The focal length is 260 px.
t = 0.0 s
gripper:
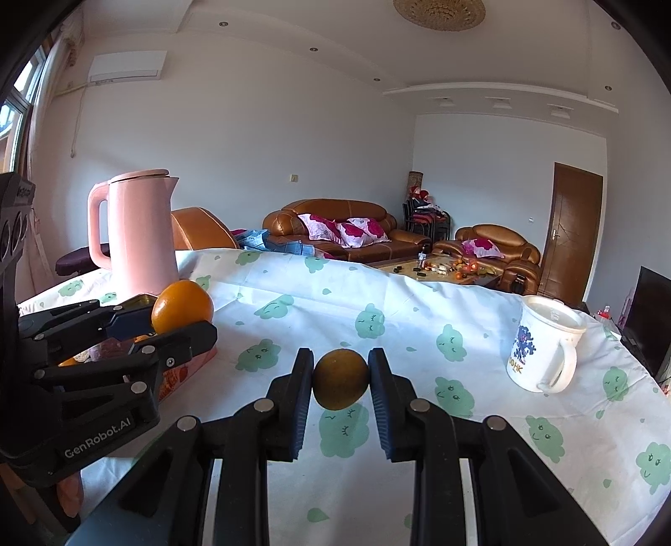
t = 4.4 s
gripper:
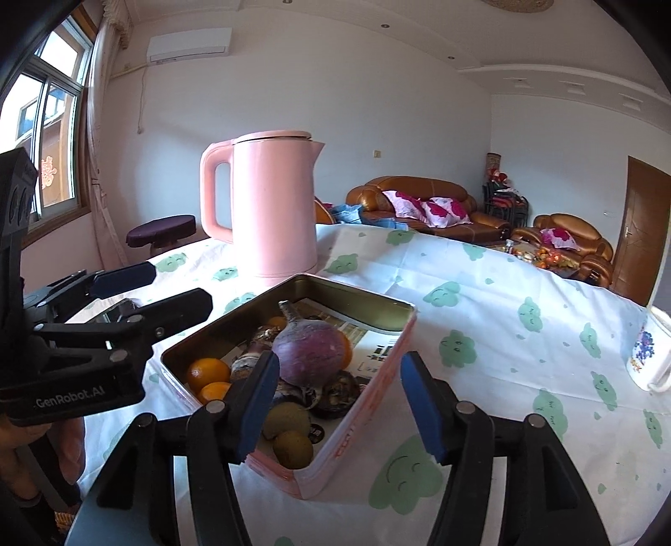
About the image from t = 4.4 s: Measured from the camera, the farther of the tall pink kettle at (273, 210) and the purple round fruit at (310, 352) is the tall pink kettle.
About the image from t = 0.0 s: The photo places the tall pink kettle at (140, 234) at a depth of 1 ft.
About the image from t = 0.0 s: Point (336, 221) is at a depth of 10 ft.
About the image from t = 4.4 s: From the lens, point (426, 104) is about 9 ft away.
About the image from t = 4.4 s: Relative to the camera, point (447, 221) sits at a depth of 8 ft.
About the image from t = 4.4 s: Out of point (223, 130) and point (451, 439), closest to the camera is point (451, 439).
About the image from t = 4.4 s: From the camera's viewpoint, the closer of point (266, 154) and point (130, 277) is point (130, 277).
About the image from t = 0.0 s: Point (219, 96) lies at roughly 6 ft from the camera.
